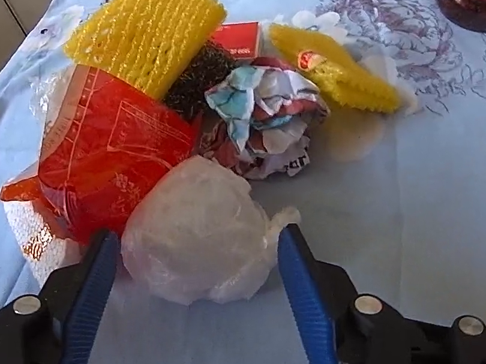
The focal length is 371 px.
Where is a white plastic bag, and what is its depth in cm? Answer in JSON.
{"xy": [202, 235], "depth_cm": 12.8}
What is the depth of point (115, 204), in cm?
14.0
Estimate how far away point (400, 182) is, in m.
0.168
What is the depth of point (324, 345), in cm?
7.0
